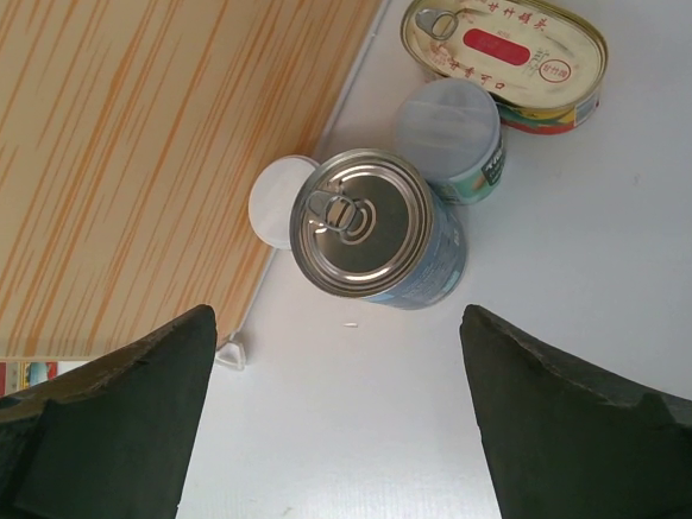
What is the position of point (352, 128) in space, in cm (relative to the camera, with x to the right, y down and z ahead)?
(0.5, -11.2, 39.7)

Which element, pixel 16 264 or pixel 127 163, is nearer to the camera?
pixel 16 264

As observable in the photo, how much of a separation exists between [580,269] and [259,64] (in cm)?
25.5

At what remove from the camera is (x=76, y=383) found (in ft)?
0.280

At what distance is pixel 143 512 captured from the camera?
0.308 ft

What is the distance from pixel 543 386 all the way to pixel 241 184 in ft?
0.942

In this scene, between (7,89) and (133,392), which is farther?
(7,89)

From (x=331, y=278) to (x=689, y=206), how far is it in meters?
0.229

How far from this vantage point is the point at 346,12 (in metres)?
0.365

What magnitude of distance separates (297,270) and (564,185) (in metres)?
0.215

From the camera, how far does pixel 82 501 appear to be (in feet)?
0.236

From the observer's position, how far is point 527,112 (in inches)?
11.92

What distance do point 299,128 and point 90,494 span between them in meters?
0.330

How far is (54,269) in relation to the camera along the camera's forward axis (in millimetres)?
242

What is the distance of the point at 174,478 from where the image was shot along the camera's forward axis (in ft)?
0.367

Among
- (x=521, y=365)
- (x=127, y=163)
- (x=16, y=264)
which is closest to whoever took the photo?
(x=521, y=365)

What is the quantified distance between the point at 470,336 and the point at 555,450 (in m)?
0.056

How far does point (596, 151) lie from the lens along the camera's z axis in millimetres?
316

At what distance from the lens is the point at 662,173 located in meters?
0.298

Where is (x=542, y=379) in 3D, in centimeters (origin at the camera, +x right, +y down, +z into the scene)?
(3.8, 2.3, 9.0)

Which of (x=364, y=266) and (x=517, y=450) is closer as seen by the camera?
(x=517, y=450)

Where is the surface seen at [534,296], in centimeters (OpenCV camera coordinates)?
(12.9, 2.5, 31.8)

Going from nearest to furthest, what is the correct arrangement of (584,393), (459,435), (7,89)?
(584,393) < (7,89) < (459,435)
